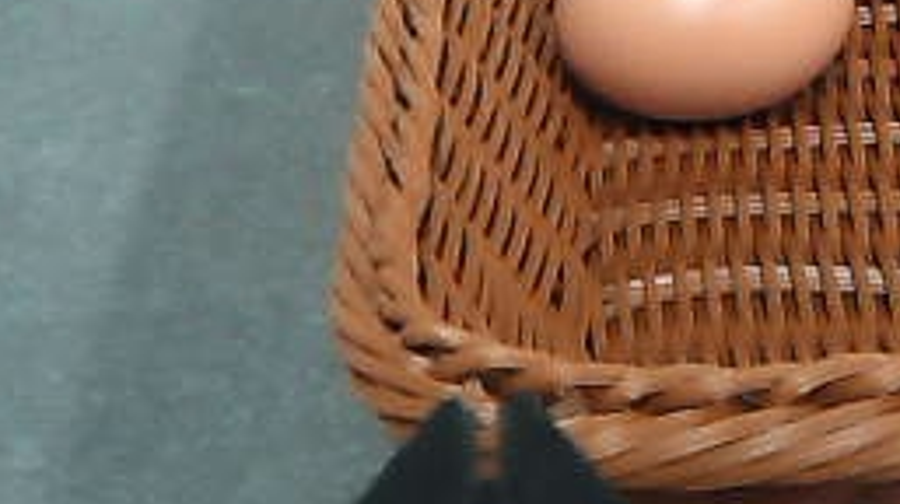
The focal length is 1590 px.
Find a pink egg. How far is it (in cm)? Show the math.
Location: (709, 8)
Edges: (558, 12), (852, 12)
Apparent size = 852 - 558 = 294 px
Real size: about 5.8 cm
Depth = focal length * real size / apparent size = 1590 * 5.8 / 294 = 31.4 cm
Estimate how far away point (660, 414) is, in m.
0.198
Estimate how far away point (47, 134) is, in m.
0.370
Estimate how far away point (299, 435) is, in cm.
28.4
